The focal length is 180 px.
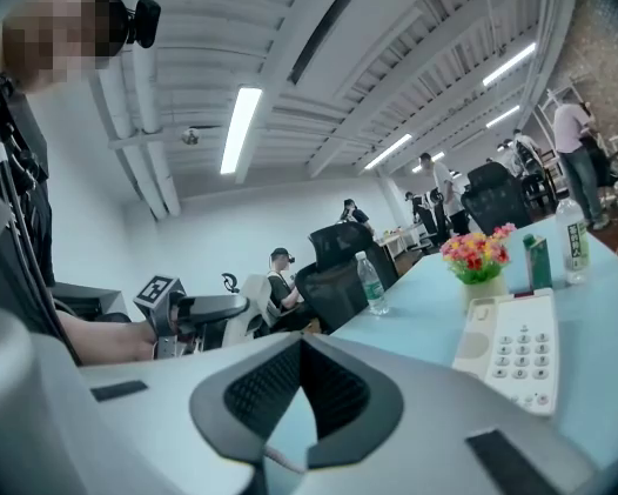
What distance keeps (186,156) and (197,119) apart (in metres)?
0.658

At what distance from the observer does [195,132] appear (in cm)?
135.3

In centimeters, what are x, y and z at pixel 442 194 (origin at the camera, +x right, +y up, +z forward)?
(158.8, 61.5, 178.4)

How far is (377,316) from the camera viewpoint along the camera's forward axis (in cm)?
56.6

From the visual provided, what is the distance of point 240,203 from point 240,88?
199.9 cm

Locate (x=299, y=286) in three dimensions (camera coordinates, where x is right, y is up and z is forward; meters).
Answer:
(-0.037, -0.147, 0.662)

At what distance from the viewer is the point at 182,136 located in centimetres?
128.8

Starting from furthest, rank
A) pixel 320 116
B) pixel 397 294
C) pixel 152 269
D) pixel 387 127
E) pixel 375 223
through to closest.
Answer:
pixel 375 223 → pixel 387 127 → pixel 320 116 → pixel 152 269 → pixel 397 294

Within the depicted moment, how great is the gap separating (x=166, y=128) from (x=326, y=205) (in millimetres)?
3000

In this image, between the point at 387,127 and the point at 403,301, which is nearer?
the point at 403,301

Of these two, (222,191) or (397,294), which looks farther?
(222,191)

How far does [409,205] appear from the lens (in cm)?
450.4

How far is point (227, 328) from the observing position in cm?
21.4

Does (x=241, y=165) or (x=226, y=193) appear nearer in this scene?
(x=241, y=165)

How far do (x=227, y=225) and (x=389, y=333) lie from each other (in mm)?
2792

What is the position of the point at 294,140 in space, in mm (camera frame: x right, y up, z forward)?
(-249, 1849, 2778)

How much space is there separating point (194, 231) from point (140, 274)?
3.394 feet

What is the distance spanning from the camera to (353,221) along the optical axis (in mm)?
824

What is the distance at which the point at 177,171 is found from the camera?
7.338 feet

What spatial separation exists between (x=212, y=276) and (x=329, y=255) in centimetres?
234.1

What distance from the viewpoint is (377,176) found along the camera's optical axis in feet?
15.504

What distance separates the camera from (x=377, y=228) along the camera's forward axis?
419.4 cm

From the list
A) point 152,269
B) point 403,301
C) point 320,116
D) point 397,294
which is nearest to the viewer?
point 403,301
